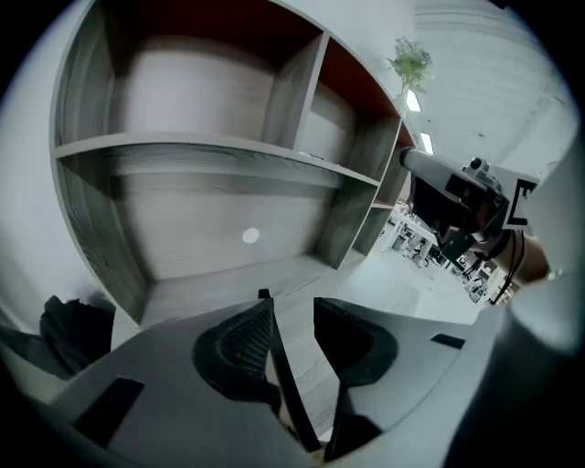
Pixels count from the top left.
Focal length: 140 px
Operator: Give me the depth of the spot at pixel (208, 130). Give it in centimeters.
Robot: 18.4 cm
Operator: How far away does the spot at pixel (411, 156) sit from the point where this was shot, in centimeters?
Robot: 10.7 cm
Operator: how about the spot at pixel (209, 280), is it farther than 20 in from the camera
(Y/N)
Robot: N
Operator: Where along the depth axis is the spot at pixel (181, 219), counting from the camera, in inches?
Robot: 10.1 in
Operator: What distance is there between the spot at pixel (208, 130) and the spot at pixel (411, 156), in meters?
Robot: 0.297 m
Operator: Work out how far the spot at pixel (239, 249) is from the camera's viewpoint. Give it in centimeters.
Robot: 39.2 cm
